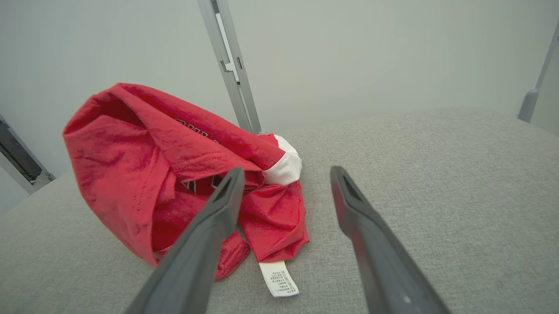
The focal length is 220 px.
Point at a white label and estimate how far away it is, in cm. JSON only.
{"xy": [282, 287], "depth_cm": 17.5}
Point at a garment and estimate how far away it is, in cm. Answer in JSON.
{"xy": [156, 149], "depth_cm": 18.4}
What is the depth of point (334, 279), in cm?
18.2
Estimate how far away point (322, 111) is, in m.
0.744
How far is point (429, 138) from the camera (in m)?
0.324
